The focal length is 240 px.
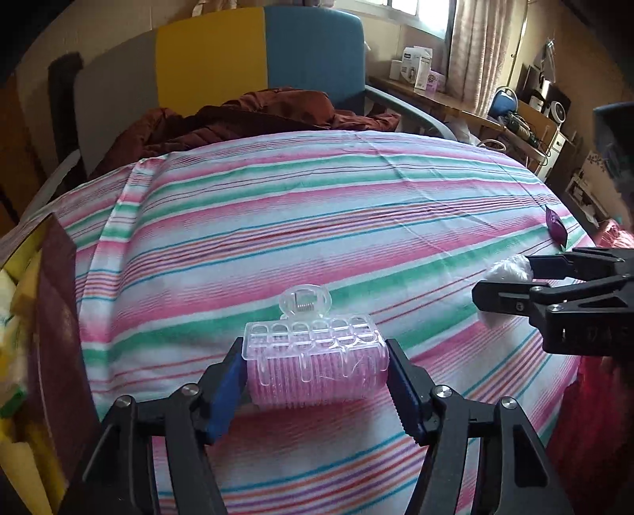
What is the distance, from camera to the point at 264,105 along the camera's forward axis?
38.7cm

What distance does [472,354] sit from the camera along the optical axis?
0.141 metres

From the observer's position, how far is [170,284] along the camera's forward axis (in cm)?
15.7

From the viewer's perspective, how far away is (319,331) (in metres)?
0.115

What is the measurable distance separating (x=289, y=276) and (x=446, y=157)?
362 mm

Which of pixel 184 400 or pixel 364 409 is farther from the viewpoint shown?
pixel 364 409

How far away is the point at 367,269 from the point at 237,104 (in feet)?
1.424

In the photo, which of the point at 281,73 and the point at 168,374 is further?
the point at 281,73

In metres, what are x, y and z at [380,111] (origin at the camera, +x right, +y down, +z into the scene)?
(0.332, -0.858, 1.011)

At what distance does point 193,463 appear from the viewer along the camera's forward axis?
0.139 ft

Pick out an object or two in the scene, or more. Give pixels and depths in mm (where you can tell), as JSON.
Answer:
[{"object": "striped bedsheet", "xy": [317, 205], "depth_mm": 223}, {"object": "rumpled maroon garment", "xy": [245, 119], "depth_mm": 369}, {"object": "dark red box", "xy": [55, 317]}]

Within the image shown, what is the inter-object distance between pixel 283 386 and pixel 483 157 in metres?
0.571

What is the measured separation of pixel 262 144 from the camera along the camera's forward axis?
0.982 ft

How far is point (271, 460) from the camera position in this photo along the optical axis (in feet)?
0.322

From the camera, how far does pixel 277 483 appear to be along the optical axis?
0.296ft

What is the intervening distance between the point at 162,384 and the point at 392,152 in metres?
0.382

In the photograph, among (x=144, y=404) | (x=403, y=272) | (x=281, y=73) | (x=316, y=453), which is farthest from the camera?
(x=281, y=73)

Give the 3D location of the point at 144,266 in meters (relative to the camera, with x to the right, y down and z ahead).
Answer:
(-0.140, -0.009, 0.164)
